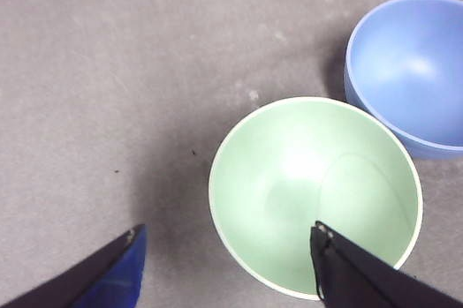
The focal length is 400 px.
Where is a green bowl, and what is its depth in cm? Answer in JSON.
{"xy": [315, 193], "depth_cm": 35.7}
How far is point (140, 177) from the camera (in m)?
0.376
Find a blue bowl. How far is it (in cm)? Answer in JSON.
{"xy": [430, 76], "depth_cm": 39.2}
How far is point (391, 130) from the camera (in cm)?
30.5
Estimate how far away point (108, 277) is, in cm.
8.3
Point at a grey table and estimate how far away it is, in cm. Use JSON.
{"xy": [73, 76], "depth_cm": 42.2}
